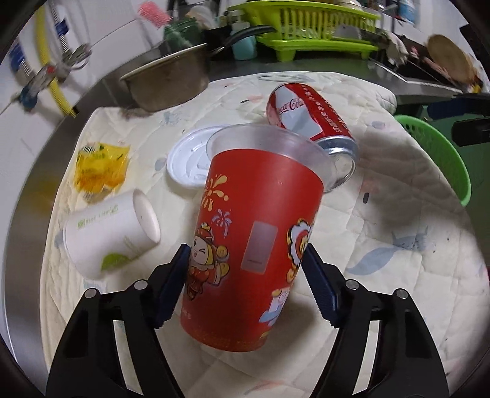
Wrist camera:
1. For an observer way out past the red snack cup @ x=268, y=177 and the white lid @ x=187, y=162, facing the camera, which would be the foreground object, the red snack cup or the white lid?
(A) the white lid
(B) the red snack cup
A
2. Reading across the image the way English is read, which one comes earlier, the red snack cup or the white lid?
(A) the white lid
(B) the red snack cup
A
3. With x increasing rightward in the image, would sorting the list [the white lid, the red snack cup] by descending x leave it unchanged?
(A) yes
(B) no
B
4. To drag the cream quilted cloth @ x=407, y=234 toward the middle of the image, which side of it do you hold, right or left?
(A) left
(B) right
A
